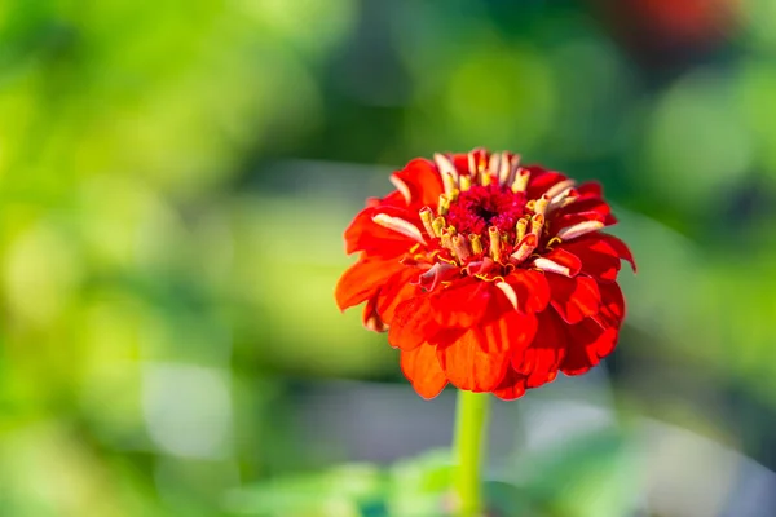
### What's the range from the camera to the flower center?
11.0 inches

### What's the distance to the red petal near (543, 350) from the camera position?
10.2 inches

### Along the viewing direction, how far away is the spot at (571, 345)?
10.5 inches

